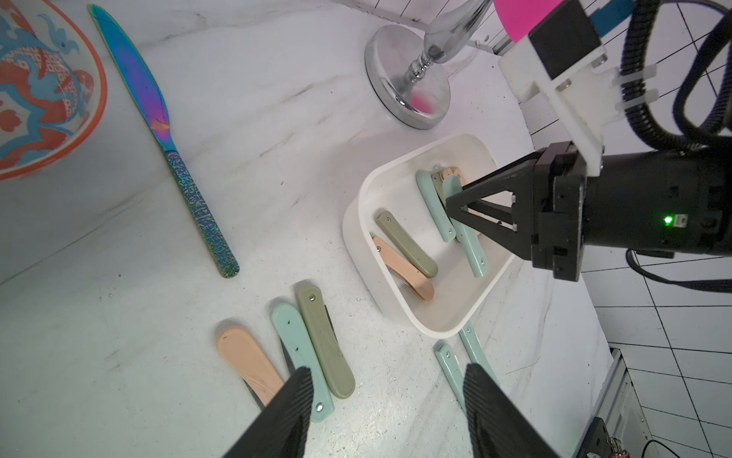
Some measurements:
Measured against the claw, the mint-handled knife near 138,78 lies left.
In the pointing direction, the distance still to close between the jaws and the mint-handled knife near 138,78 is one hundred sixty-nine millimetres.
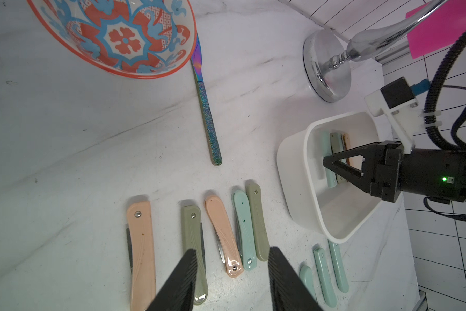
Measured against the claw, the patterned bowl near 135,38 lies left.
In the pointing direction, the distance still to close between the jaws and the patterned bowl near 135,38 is one hundred sixty millimetres.
